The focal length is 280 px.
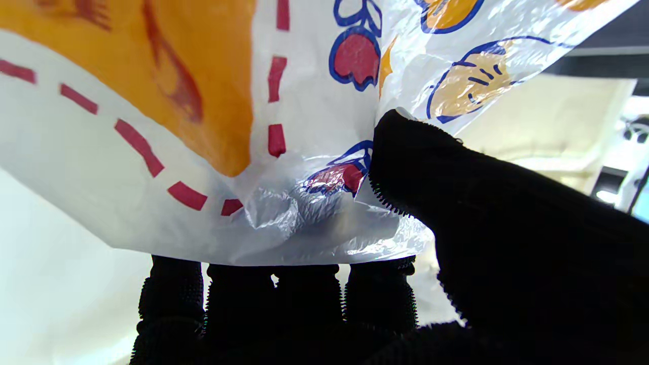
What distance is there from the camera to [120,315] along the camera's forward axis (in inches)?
15.69

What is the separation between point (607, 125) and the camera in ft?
2.628

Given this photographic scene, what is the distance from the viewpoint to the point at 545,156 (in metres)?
0.781

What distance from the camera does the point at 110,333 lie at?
40.2 cm

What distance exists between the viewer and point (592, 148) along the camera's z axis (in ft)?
2.678

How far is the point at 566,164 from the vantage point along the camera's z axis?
811 millimetres

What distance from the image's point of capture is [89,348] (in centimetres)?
39.6
